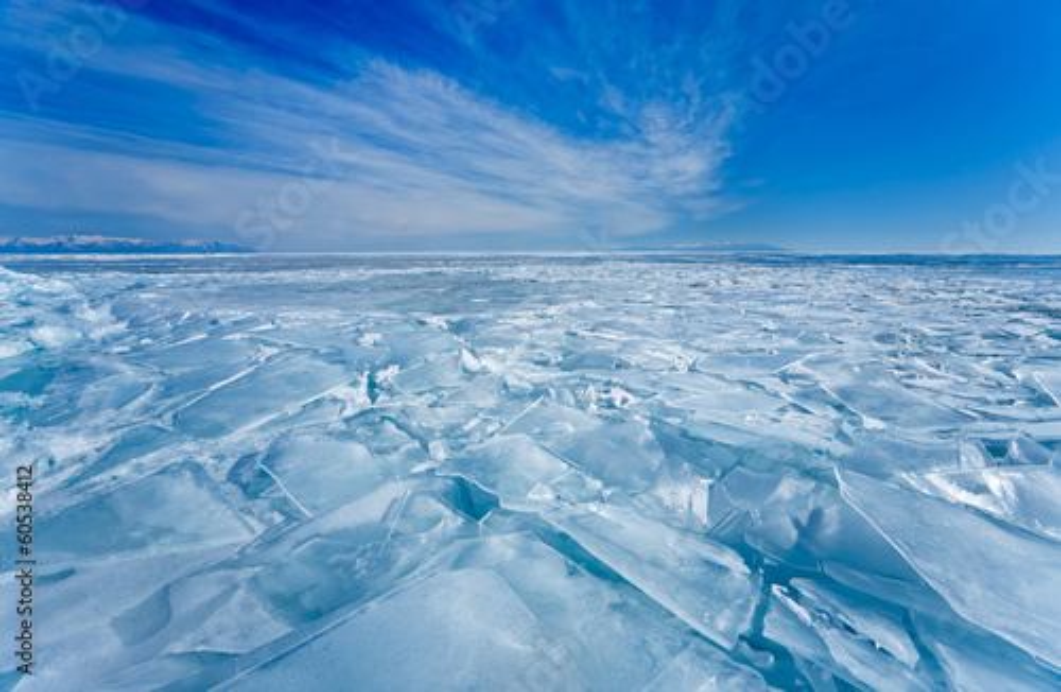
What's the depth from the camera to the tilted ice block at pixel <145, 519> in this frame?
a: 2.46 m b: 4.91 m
a: 2.46 m
